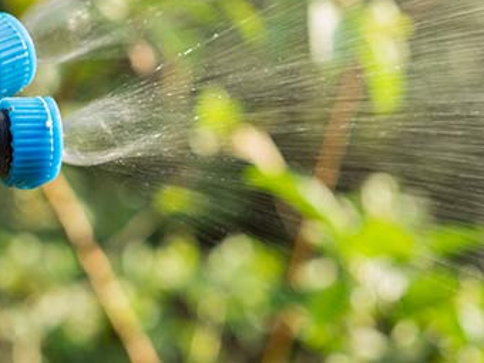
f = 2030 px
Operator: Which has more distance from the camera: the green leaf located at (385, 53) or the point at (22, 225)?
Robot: the point at (22, 225)
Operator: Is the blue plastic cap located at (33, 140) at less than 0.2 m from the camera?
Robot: nope
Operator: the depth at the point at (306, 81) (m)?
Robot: 0.711 m
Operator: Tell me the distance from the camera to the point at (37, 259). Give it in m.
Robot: 0.890 m
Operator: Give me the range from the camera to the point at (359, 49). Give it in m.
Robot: 0.697 m
